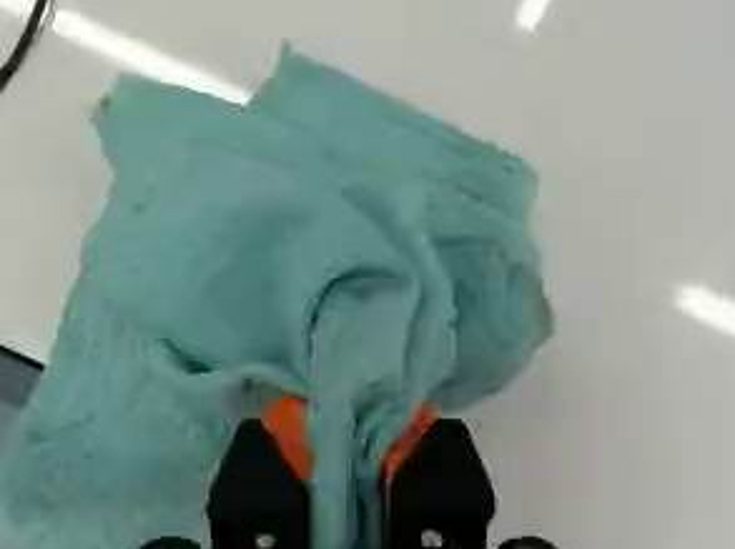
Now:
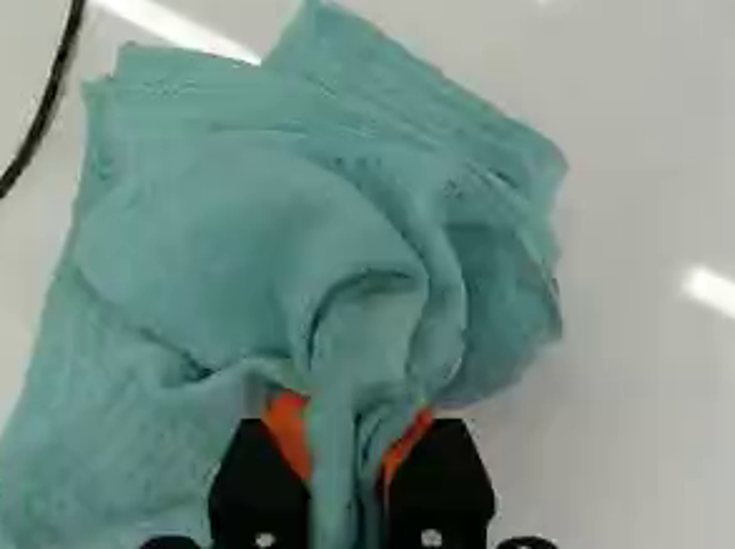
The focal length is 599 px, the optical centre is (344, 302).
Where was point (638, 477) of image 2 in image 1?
[568, 316]
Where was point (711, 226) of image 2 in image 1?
[626, 104]
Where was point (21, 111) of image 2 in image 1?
[12, 26]
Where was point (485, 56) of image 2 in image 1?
out of view
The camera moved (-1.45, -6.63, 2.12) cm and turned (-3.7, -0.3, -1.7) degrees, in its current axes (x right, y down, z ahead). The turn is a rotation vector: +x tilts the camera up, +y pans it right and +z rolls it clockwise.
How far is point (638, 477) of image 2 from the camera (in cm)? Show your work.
Match in image 1: (568, 316)
Lens distortion: small
Without the rotation = (568, 316) rotated by (3.7, 0.3, 1.7) degrees = (572, 284)
Shift in y = 284 - 477 = -193 px
Pixels from centre = 284 - 302 = -18 px
Depth = (focal length × move down - pixels from centre × move ahead) / shift = (599 × (-6.63) - (-18) × 2.12) / (-193) = (-3971.37 - (-38.16)) / (-193) = -3933.21 / (-193) = 20.4 cm
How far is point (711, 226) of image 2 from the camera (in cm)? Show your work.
Match in image 1: (626, 104)
Lens distortion: small
Without the rotation = (626, 104) rotated by (3.7, 0.3, 1.7) degrees = (643, 68)
Shift in y = 68 - 226 = -158 px
Pixels from centre = 68 - 302 = -234 px
Depth = (focal length × move down - pixels from centre × move ahead) / shift = (599 × (-6.63) - (-234) × 2.12) / (-158) = (-3971.37 - (-496.08)) / (-158) = -3475.29 / (-158) = 22.0 cm
